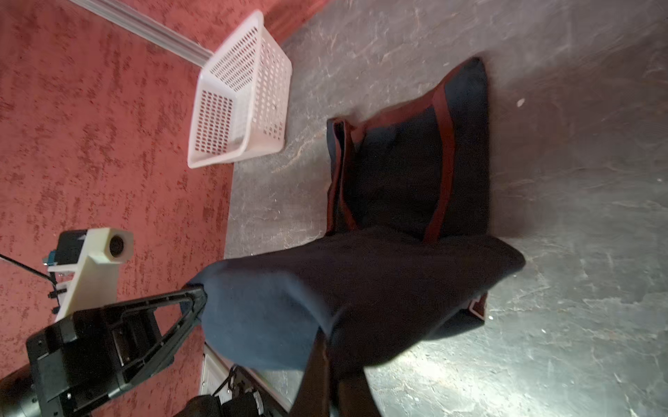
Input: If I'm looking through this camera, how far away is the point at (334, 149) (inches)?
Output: About 15.2 inches.
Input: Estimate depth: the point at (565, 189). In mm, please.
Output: About 203 millimetres.
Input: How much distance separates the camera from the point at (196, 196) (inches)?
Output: About 26.5 inches.
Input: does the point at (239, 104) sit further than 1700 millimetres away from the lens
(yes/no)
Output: No.
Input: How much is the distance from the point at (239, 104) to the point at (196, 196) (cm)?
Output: About 28.4 centimetres.
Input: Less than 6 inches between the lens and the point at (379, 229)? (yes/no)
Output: No.
